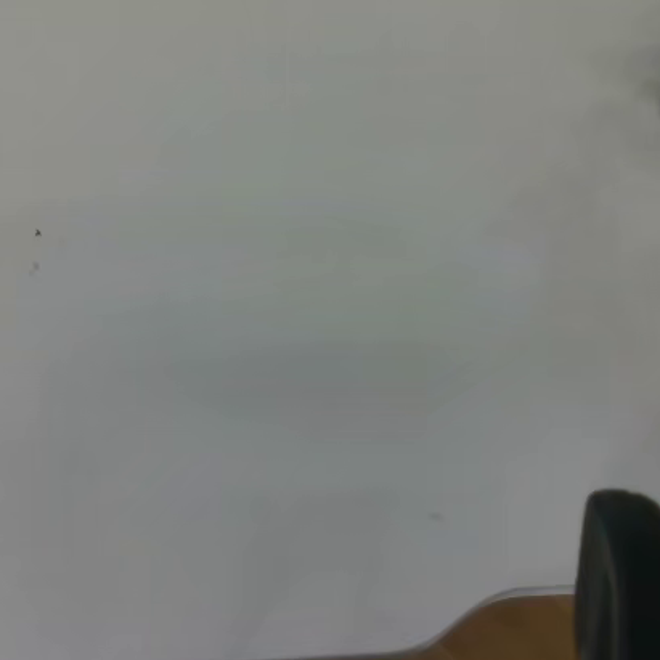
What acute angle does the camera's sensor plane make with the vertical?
65°

